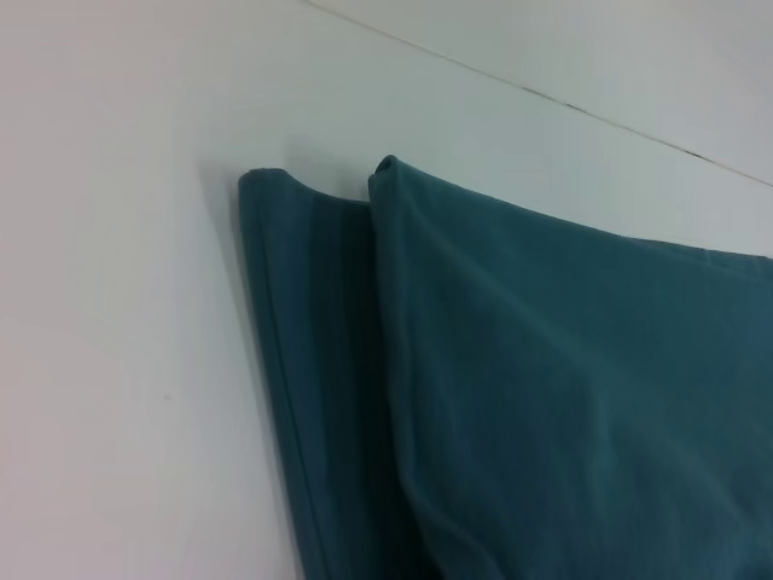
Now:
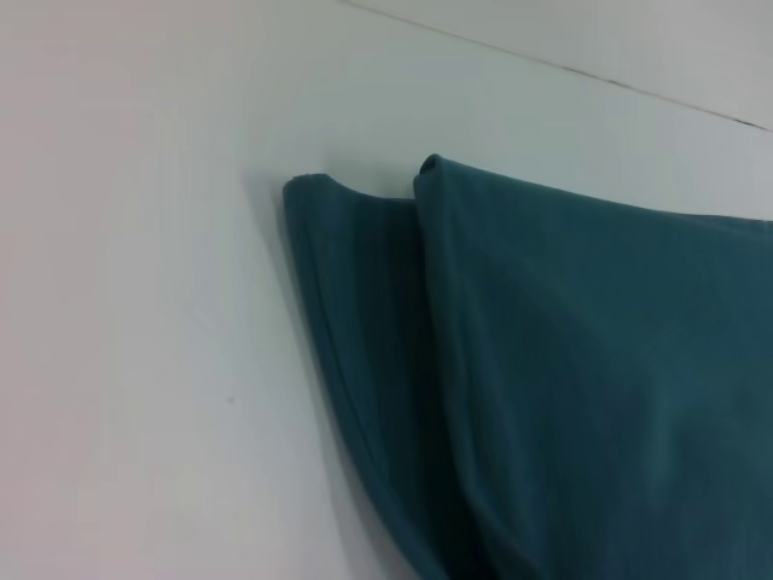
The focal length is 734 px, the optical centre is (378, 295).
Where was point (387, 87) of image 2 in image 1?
[350, 89]
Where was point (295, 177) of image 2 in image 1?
[251, 170]
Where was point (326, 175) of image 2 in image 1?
[283, 171]
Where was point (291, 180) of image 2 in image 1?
[247, 173]
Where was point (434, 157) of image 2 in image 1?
[390, 158]
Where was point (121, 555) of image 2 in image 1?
[43, 544]
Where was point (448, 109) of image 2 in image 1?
[410, 117]
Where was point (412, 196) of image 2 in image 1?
[367, 197]
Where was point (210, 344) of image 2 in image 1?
[152, 333]
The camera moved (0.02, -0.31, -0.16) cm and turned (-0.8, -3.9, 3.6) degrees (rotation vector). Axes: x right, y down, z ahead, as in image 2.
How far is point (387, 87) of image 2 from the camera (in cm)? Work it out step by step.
In image 1: (350, 89)
Lens distortion: small
Without the rotation = (350, 89) rotated by (0.8, 3.9, -3.6) degrees = (387, 79)
Shift in y = 79 - 87 = -8 px, too small to triangulate
Depth by eye ≈ 30.0 cm
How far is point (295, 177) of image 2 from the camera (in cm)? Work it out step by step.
In image 1: (251, 170)
Lens distortion: small
Without the rotation = (251, 170) rotated by (0.8, 3.9, -3.6) degrees = (294, 167)
Shift in y = 167 - 177 = -10 px
Pixels from centre = 167 - 295 = -128 px
Depth = (focal length * move down - pixels from centre * move ahead) / shift = (734 * (-0.31) - (-128) * (-0.16)) / (-10) = (-227.54 - 20.48) / (-10) = -248.02 / (-10) = 24.8 cm
